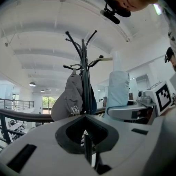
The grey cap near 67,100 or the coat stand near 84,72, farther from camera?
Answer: The coat stand.
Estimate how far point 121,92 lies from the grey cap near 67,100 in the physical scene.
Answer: Roughly 19.1 centimetres.
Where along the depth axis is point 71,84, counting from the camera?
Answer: Roughly 21.9 centimetres.
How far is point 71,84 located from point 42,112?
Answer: Roughly 744.8 centimetres.
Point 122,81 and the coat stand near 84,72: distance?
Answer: Roughly 22.5 centimetres.
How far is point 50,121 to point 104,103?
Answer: Roughly 291.1 centimetres.
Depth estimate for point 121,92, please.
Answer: Roughly 12.7 centimetres.
